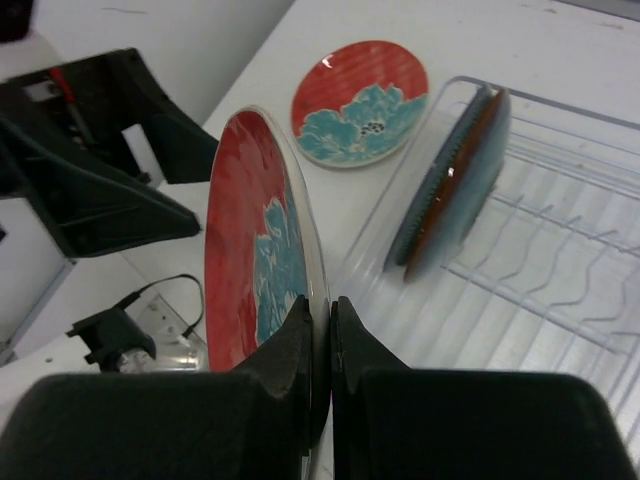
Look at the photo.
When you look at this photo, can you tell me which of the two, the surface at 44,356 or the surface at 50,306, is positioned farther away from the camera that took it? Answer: My answer is the surface at 50,306.
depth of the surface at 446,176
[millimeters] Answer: Its depth is about 307 millimeters.
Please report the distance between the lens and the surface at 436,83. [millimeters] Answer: 573 millimeters or so.
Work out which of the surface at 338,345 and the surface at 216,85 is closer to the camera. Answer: Closer: the surface at 338,345
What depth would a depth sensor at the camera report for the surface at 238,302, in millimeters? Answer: 248 millimeters, roughly.
